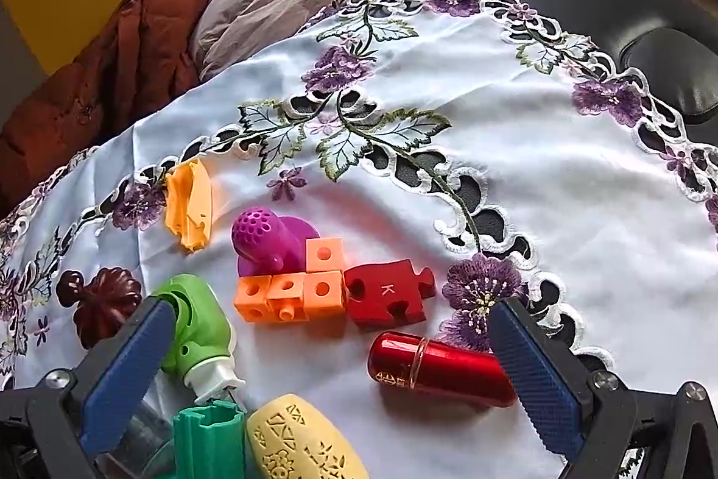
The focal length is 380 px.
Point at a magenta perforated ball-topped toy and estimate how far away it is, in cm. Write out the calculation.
Location: (270, 242)
Opposite edges: (273, 212), (277, 274)
Apparent span = sqrt((277 - 273)^2 + (274 - 212)^2) = 62 px
Real span ≈ 3.5 cm
Depth = focal length * real span / apparent span = 380 * 3.5 / 62 = 21.5 cm
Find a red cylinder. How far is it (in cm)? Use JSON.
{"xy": [402, 361], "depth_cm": 15.0}
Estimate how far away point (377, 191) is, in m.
0.232
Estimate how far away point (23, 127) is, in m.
0.584
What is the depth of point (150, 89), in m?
0.528
